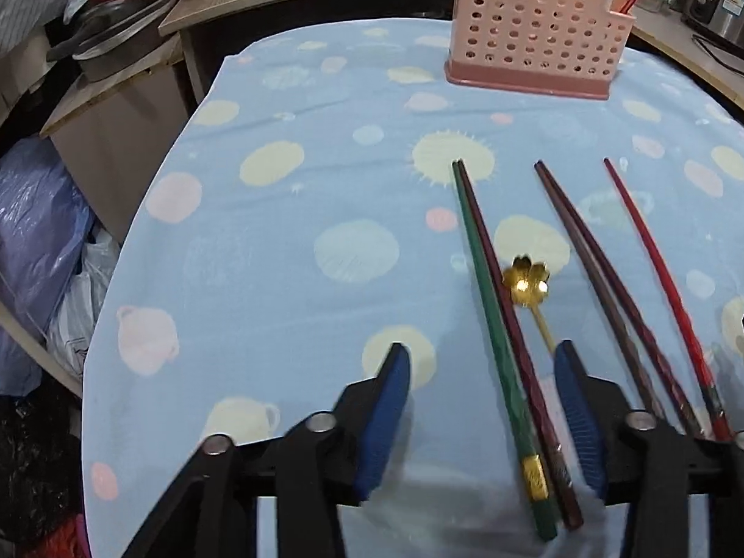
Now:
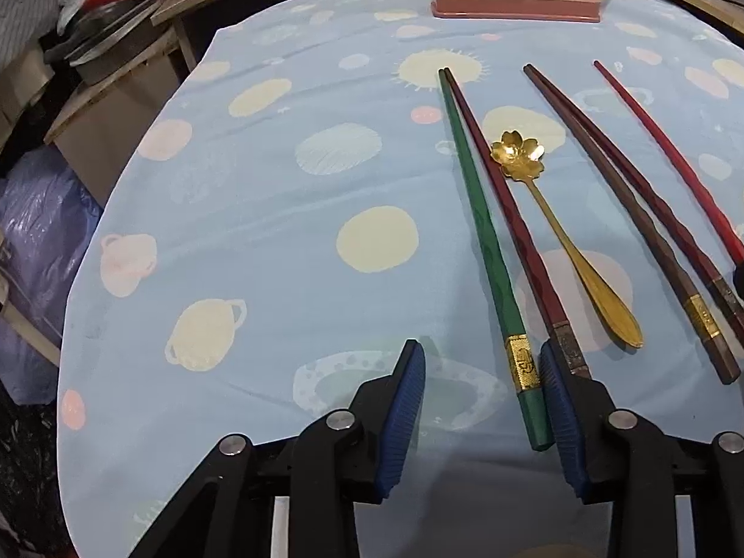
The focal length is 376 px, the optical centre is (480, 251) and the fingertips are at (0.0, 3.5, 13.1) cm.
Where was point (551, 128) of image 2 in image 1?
[557, 244]
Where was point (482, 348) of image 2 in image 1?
[494, 466]
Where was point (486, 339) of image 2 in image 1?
[496, 458]
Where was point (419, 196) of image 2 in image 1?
[436, 317]
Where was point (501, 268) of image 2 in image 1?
[518, 398]
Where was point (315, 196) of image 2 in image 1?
[337, 305]
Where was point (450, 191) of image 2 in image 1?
[465, 315]
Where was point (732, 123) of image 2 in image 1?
[722, 228]
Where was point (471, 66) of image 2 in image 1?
[484, 159]
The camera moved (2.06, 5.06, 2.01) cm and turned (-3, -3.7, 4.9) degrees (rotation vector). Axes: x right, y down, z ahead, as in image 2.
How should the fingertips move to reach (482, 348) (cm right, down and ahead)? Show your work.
Match in image 1: (494, 466)
Lens distortion: too large to triangulate
Depth by eye ≈ 12.9 cm
Right of the camera = (x - centre x) × depth / focal length = (482 - 480) × 12.9 / 376 = 0.1 cm
Down from the camera = (y - centre y) × depth / focal length = (348 - 251) × 12.9 / 376 = 3.3 cm
From the fingertips = (right, down, depth) - fingertips = (0.1, 3.3, 12.9) - (0.0, 3.5, 13.1) = (0.1, -0.2, -0.2) cm
Between the fingers? yes
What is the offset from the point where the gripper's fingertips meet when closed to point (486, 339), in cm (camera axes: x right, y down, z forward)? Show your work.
Match in image 1: (496, 458)
Lens distortion: too large to triangulate
Depth by eye ≈ 13.1 cm
Right of the camera = (x - centre x) × depth / focal length = (486 - 480) × 13.1 / 376 = 0.2 cm
Down from the camera = (y - centre y) × depth / focal length = (339 - 251) × 13.1 / 376 = 3.1 cm
From the fingertips = (right, down, depth) - fingertips = (0.2, 3.1, 13.1) - (0.0, 3.5, 13.1) = (0.2, -0.4, 0.0) cm
Between the fingers? yes
